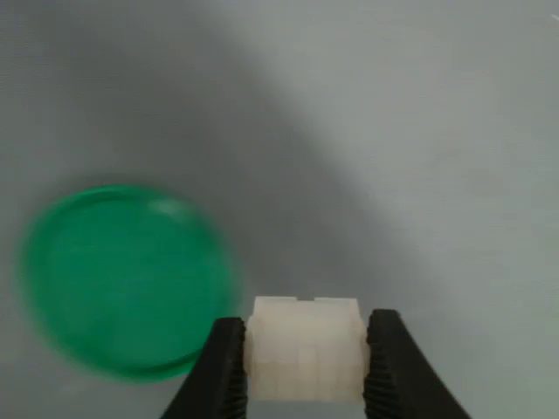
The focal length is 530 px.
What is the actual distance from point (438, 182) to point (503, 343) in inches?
3.13

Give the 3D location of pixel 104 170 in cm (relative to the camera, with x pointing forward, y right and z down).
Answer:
(20.3, -6.7, -1.5)

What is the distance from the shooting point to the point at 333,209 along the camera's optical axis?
20.8 cm

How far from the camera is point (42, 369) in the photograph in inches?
9.26

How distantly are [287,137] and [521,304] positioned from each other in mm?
120

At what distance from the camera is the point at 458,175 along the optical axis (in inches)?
7.97

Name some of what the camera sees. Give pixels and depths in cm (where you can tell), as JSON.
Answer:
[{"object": "terminal", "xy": [304, 349]}, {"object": "lid", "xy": [127, 279], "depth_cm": 21.7}]

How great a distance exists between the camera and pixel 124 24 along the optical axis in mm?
184

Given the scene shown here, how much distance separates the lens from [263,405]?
24.2cm

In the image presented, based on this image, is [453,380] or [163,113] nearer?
[163,113]

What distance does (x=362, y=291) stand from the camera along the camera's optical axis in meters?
0.221

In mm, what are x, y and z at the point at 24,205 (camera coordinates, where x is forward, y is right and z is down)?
(208, -99, -1)

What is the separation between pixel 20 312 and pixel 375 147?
0.162 meters

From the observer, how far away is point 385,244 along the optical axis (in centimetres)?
21.3

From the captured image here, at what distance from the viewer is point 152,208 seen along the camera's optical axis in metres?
0.207

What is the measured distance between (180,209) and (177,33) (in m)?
0.065
